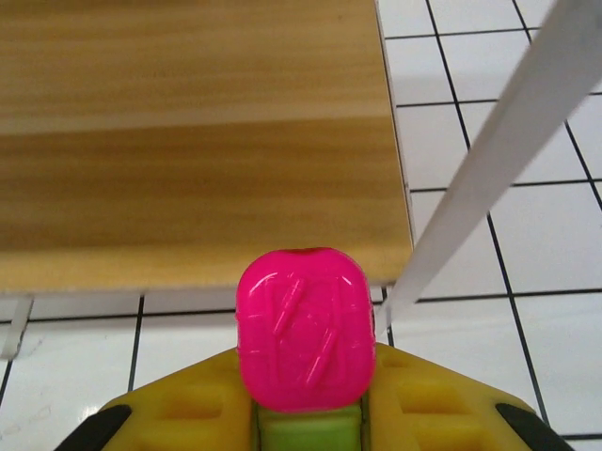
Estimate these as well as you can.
**Question:** Which of the spot at (170, 80) or the spot at (263, 390) is the shorter distance from the camera?
**Answer:** spot at (263, 390)

**Question:** How far from the spot at (144, 349) is the spot at (170, 80) in millimetres? Digits only.
**Answer:** 207

**Question:** Checking: how far is the spot at (203, 98) from my camera right now in millimetres? Digits only.
**Answer:** 182

**Question:** How far from the camera would you say the spot at (295, 252) is in millimetres? Digits only.
**Answer:** 68

**Question:** Find the depth of the spot at (454, 61). Report lengths in millimetres. Digits only.
**Answer:** 401

**Question:** How far do you reckon the spot at (454, 61) is from the spot at (263, 390) in millimetres? Digits only.
**Answer:** 434

**Question:** How long would a straight line from the spot at (155, 363) to the spot at (295, 252) be in millimetres? Digits only.
**Answer:** 264

